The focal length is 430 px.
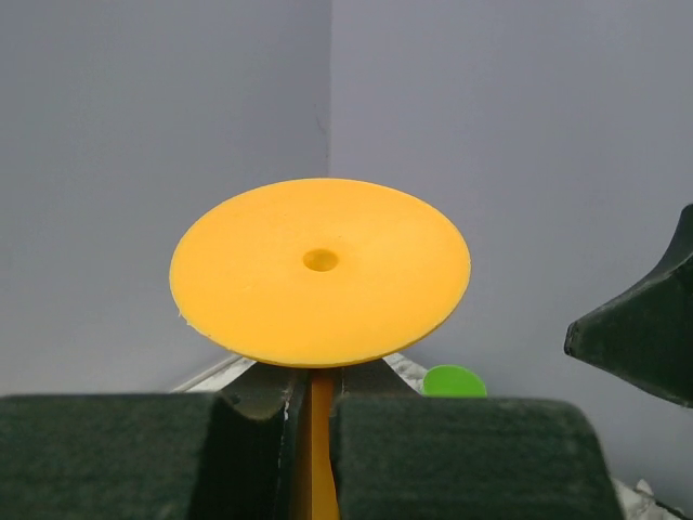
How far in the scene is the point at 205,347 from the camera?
774 millimetres

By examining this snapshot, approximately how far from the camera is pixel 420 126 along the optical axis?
67.8 cm

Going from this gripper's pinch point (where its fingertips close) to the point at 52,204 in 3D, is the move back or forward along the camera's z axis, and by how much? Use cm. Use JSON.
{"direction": "forward", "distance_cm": 34.6}

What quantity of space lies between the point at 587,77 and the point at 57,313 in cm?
72.6

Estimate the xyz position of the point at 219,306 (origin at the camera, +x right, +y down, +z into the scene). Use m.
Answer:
(-0.028, 0.009, 0.092)

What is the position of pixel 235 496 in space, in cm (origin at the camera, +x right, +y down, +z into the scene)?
(-1.3, 2.6, 4.8)

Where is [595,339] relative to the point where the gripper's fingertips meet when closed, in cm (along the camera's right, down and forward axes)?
(10.4, 1.1, 1.7)

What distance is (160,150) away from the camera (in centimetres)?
57.3

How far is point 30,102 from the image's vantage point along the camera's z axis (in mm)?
443

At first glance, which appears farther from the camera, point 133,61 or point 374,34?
point 374,34

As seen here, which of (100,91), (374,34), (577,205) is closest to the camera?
(100,91)

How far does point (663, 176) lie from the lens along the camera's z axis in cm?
49.2

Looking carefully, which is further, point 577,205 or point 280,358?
point 577,205

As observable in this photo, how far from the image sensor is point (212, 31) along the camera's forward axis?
1.859 ft

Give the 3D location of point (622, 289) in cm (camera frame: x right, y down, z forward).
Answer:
(36.8, 3.3, 56.9)

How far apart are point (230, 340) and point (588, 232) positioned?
0.599 metres

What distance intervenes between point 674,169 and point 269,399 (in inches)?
22.79

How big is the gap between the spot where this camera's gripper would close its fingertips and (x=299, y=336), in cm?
6.3

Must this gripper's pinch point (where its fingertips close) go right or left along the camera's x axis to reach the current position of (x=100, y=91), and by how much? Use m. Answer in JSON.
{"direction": "left", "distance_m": 0.285}

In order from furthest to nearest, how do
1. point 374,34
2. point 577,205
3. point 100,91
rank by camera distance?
point 374,34 → point 577,205 → point 100,91

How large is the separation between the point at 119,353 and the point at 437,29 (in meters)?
0.670

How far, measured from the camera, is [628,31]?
0.459 m

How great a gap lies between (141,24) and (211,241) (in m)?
0.521

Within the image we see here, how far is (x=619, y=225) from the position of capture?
21.34 inches

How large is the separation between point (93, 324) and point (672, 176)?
30.16 inches

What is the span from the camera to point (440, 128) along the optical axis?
0.657 m

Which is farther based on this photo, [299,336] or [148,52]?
[148,52]
